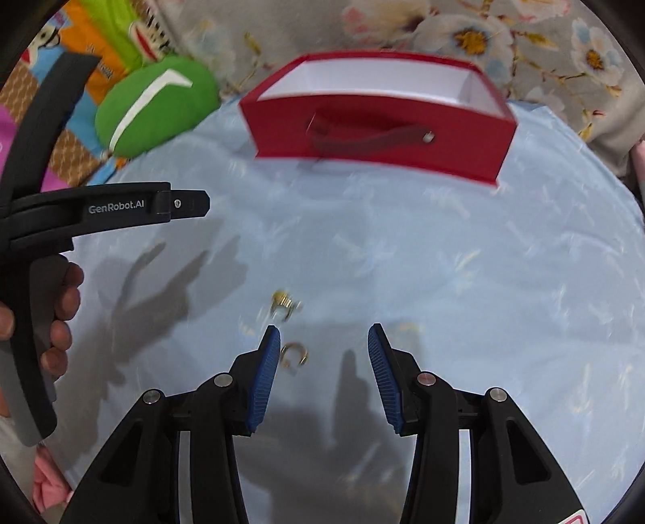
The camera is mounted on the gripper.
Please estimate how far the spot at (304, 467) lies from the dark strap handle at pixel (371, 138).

27.5 centimeters

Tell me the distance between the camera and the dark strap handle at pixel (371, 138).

22.2 centimeters

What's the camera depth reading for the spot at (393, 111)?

21.3 centimeters

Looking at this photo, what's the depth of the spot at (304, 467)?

11.1 centimeters

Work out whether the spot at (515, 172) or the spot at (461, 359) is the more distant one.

the spot at (515, 172)

